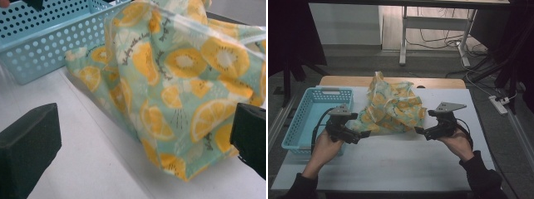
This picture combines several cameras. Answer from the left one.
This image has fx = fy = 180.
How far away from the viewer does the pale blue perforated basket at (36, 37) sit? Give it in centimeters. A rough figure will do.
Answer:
30 cm
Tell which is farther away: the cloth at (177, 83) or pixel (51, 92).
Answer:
pixel (51, 92)
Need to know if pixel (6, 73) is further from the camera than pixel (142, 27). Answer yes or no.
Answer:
yes
